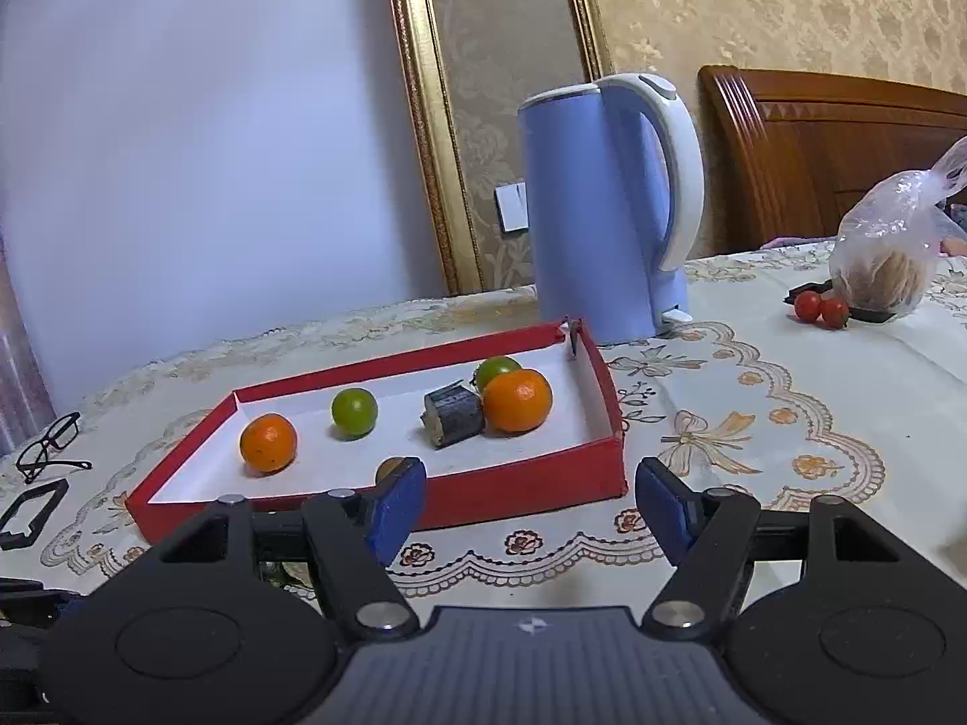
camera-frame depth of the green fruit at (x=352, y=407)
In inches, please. It's about 13.4 inches away.
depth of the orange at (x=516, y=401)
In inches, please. It's about 12.1 inches away.
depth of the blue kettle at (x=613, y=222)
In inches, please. It's about 16.1 inches away.
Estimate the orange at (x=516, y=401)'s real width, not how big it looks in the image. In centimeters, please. It's about 4.4 centimeters across.
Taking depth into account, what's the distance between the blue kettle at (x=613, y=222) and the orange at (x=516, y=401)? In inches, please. I get 7.4 inches.
